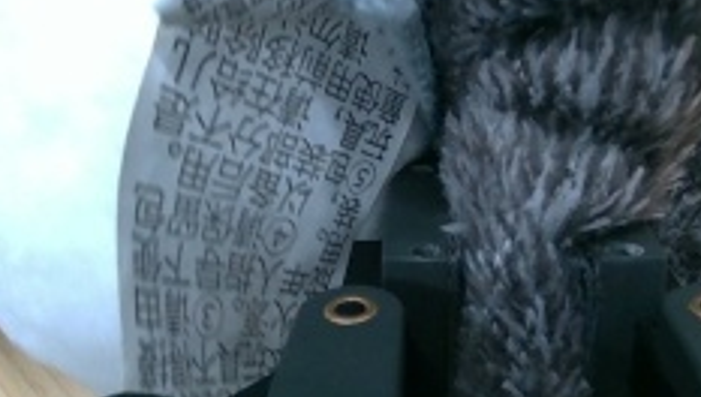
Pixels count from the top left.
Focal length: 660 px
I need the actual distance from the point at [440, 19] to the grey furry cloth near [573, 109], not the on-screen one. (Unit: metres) Straight line: 0.020 m.
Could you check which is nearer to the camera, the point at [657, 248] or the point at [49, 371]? Closer: the point at [657, 248]
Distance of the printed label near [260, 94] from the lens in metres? It's about 0.084 m away.
